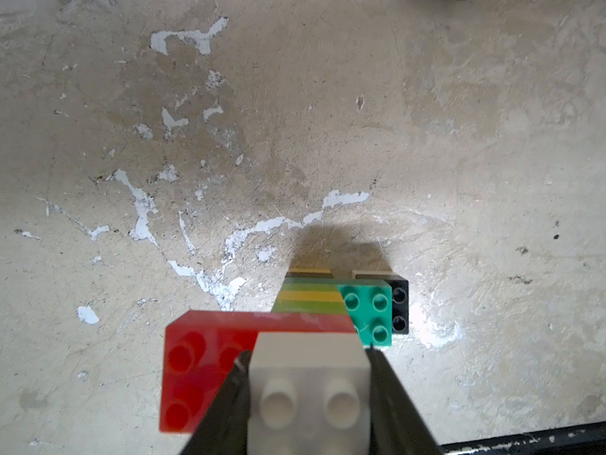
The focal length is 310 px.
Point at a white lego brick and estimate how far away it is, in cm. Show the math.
Position in the image: (308, 370)
Endpoints: (251, 403), (368, 404)
Span in pixels = √((368 - 251)² + (404 - 403)²) = 117 px
Real span ≈ 2.8 cm
Depth = focal length · real span / span in pixels = 310 · 2.8 / 117 = 7.4 cm
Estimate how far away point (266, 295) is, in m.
0.236
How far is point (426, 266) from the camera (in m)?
0.237
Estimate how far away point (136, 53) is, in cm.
23.3
